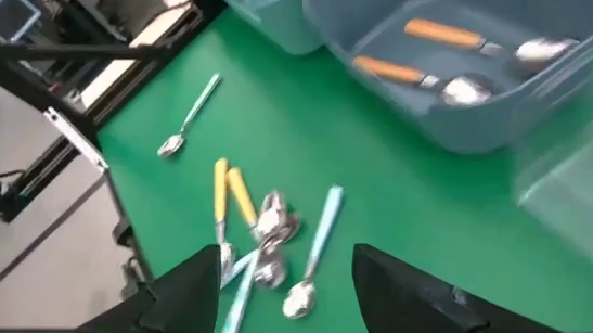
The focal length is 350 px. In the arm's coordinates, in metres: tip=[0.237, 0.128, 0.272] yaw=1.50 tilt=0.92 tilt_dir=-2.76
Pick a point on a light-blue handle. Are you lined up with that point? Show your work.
Light-blue handle: pixel (333, 201)
Where the gripper would land if it went straight down: (408, 327)
Gap right in the image ≈ -0.057 m
Gap up in the image ≈ 0.140 m
Image right, in the arm's axes = (cos(yaw), sin(yaw)) = (cos(1.50), sin(1.50)) = (0.071, 0.997)
Image up, in the arm's axes = (-sin(yaw), cos(yaw)) = (-0.997, 0.071)
Move = gap right × image right + gap up × image up = -0.057 × (0.071, 0.997) + 0.140 × (-0.997, 0.071) = (-0.144, -0.047) m
New position = tip + move = (0.237, 0.128) + (-0.144, -0.047) = (0.093, 0.081) m
Length of the move = √((-0.144)² + (-0.047)²) = 0.151 m
Lined up (within 0.02 m)? 0.151 ≥ 0.02, so no
